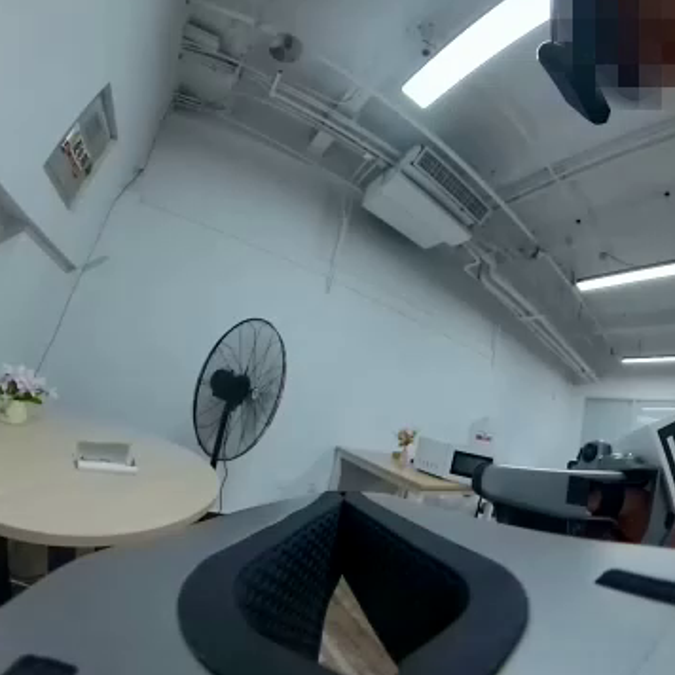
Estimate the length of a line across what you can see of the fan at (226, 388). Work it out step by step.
Real size ≈ 46.3 cm
Edge pixels: (198, 377), (275, 408)
Size in the image = √((275 - 198)² + (408 - 377)²) = 83 px
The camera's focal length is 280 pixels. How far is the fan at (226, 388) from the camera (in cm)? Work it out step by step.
Depth = focal length · real size / size in the image = 280 · 46.3 / 83 = 156.2 cm
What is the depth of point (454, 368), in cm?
333.1
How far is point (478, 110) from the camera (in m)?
1.797
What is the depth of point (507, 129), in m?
1.867
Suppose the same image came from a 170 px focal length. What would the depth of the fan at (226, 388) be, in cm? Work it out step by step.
Depth = focal length · real size / size in the image = 170 · 46.3 / 83 = 94.8 cm
